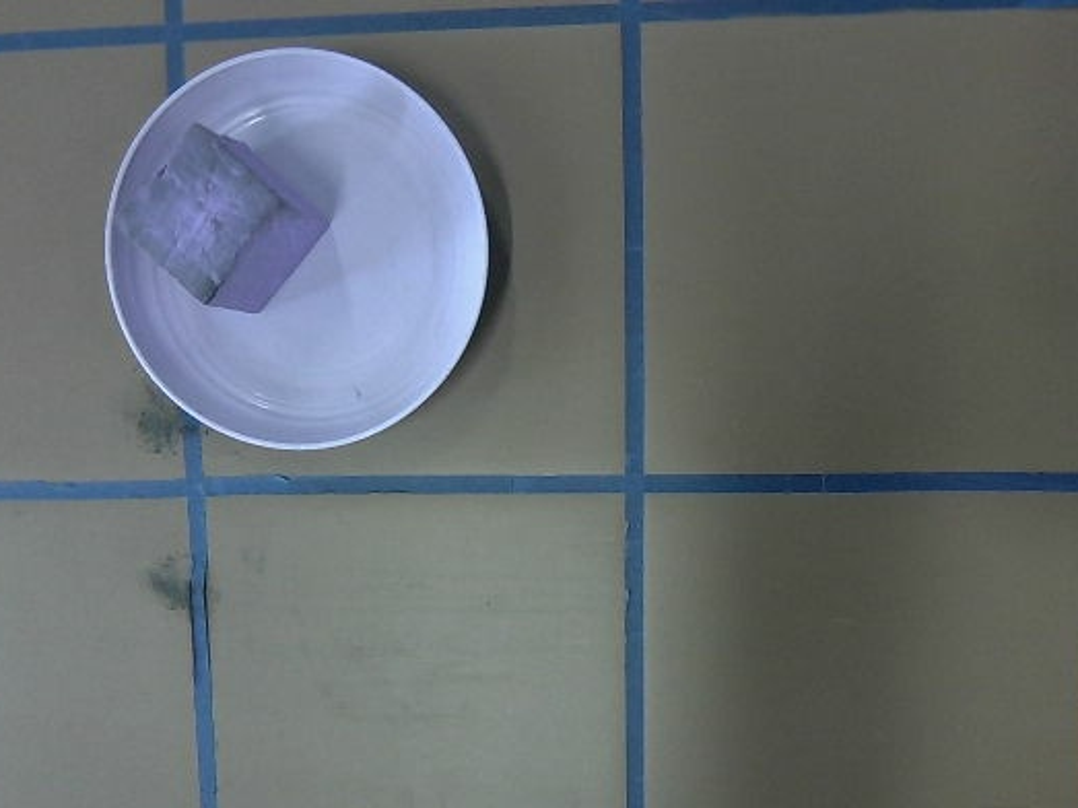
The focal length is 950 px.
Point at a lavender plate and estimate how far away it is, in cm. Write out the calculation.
Pixel: (392, 310)
Opposite edges: (297, 48), (297, 448)
Size in pixels = 448 - 48 = 400 px
True size ~ 19.9 cm
Depth = focal length * true size / size in pixels = 950 * 19.9 / 400 = 47.3 cm
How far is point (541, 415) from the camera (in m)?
0.503
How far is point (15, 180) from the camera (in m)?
0.514
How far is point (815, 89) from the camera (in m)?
0.478
